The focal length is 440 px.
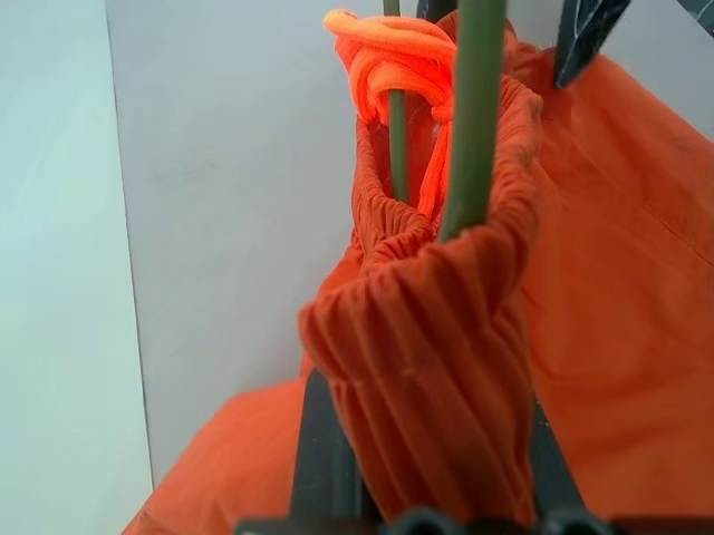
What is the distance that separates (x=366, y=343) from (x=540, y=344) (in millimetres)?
122

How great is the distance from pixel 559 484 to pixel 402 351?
0.102 ft

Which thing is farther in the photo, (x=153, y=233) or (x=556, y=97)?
(x=153, y=233)

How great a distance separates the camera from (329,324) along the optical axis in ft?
0.225

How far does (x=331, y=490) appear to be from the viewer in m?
0.064

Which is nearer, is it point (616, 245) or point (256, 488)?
point (256, 488)

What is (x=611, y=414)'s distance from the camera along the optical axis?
15.7cm

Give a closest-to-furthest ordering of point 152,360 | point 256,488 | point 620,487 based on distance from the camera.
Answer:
point 256,488 → point 620,487 → point 152,360

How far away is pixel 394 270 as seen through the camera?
0.221 ft

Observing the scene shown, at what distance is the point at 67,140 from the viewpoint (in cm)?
41.7

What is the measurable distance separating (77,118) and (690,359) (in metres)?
0.501

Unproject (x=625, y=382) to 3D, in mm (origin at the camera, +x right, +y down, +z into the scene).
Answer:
(100, 43, 161)

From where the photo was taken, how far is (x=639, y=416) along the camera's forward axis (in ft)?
0.506

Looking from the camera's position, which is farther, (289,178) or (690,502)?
(289,178)

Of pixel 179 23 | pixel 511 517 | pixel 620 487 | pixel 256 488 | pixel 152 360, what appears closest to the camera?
pixel 511 517

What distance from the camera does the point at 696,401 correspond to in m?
0.151

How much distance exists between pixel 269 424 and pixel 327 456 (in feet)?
0.247

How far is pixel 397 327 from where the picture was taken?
0.218ft

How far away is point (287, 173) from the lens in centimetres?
30.9

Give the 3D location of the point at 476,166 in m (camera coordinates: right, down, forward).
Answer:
(0.019, -0.016, 0.069)

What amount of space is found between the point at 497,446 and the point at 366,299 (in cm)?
3.0

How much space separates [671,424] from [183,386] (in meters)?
0.242

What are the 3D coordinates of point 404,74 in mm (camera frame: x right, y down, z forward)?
(12, -45, 104)
